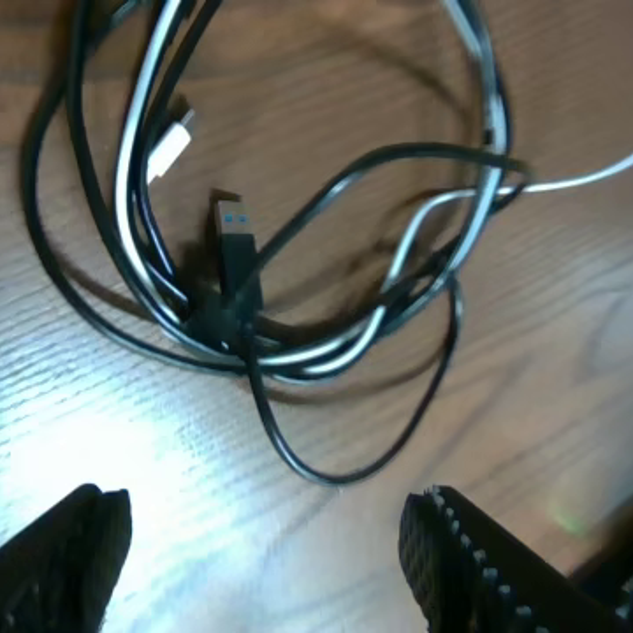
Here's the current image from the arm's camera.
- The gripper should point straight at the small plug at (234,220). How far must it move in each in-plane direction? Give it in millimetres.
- 12 millimeters left and 13 millimeters up to line up with the small plug at (234,220).
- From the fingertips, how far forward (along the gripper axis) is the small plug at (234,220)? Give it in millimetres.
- The small plug at (234,220): 130 millimeters.
